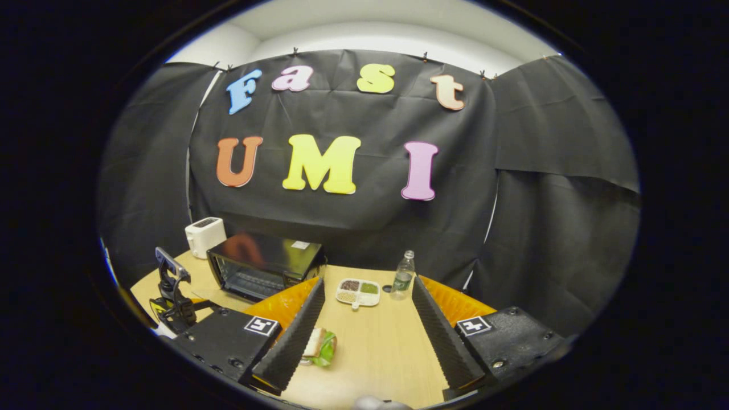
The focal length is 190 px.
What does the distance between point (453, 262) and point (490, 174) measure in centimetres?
55.5

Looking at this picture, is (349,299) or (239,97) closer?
(349,299)

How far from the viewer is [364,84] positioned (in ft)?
2.325

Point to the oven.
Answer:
(264,265)

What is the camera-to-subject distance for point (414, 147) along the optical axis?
0.759 meters

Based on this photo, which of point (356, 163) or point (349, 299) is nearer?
point (349, 299)

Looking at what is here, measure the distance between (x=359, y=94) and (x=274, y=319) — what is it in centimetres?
94.9

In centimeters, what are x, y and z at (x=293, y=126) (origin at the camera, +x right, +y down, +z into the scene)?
(-35.0, -45.1, 74.9)

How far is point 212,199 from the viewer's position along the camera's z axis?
79.9cm

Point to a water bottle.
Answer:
(402,276)

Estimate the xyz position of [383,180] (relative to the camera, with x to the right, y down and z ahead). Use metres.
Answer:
(0.074, -0.141, 0.793)

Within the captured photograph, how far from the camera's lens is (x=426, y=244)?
0.840m

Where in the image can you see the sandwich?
(320, 345)

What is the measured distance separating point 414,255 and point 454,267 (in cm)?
25.3

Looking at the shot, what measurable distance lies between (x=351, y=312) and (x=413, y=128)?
874 millimetres

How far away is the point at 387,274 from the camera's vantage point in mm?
733

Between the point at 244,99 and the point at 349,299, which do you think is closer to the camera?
the point at 349,299

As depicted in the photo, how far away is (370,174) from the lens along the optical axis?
2.598 feet

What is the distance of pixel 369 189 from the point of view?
801mm

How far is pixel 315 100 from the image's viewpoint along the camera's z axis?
28.53 inches
